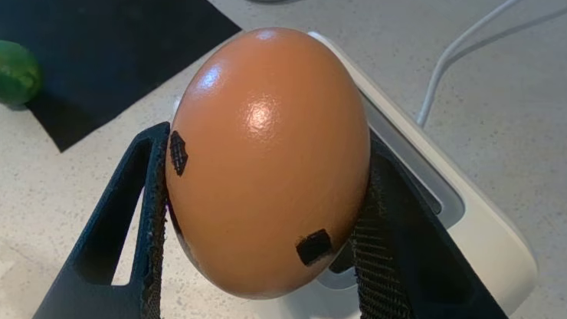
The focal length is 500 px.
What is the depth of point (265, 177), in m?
0.078
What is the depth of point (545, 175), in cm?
44.5
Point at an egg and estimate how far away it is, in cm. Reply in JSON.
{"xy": [269, 134], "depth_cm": 7.9}
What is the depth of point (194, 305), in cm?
41.2
